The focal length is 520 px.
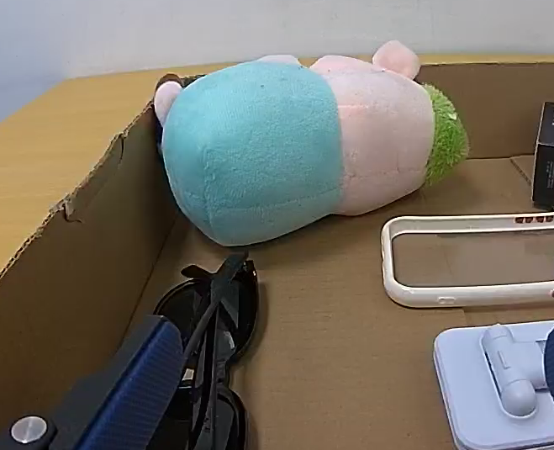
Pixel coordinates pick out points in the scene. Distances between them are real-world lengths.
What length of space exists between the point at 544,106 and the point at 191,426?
338mm

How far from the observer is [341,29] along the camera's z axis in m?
0.769

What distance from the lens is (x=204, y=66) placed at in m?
0.797

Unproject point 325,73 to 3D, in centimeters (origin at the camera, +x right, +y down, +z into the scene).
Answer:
(2.8, -8.9, 29.5)

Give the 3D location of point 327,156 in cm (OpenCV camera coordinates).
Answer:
(2.6, -3.6, 27.0)

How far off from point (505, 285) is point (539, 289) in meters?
0.020

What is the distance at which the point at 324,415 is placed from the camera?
0.193m

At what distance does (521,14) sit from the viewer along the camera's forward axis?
0.729 m

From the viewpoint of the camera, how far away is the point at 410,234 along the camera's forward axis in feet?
0.980

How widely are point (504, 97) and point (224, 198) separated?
0.249m

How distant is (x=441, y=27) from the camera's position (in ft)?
2.471

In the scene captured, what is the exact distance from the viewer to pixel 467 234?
293 millimetres

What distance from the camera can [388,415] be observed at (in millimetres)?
189

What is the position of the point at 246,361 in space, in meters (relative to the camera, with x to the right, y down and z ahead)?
(-0.014, 0.060, 0.224)

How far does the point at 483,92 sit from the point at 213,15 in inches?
20.96

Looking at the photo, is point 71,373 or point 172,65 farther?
point 172,65

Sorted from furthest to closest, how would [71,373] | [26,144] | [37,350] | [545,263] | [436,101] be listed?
[26,144] → [436,101] → [545,263] → [71,373] → [37,350]

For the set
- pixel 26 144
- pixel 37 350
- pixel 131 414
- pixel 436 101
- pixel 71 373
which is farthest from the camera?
pixel 26 144

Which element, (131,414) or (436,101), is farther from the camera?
(436,101)

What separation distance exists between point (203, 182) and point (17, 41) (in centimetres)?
75.7

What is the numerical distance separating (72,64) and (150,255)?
0.667 metres

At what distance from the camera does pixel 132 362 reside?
9.5 centimetres

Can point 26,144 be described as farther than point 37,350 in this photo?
Yes
